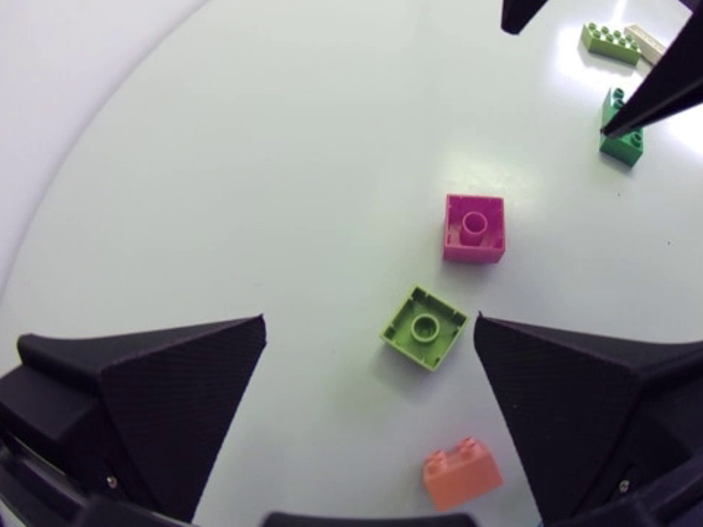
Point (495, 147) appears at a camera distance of 198 mm.
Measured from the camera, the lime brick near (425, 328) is 156 mm away.
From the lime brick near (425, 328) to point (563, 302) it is 82 mm.
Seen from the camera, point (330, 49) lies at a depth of 269 mm.
